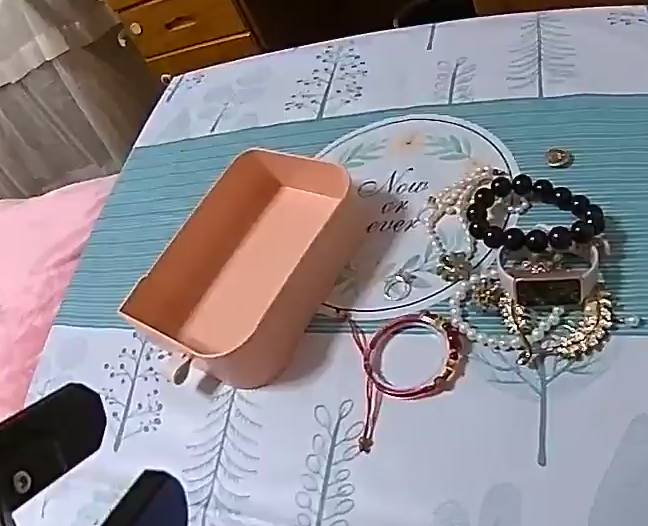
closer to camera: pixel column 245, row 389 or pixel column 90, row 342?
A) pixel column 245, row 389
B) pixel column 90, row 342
A) pixel column 245, row 389
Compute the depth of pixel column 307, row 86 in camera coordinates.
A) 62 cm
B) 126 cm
A) 62 cm
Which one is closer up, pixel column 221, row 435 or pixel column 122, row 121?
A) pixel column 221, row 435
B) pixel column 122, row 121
A) pixel column 221, row 435
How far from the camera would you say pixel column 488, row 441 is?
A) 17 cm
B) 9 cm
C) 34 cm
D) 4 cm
C) 34 cm
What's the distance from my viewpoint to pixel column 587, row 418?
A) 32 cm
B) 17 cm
A) 32 cm
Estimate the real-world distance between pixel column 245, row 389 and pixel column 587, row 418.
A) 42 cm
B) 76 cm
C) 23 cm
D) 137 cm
C) 23 cm
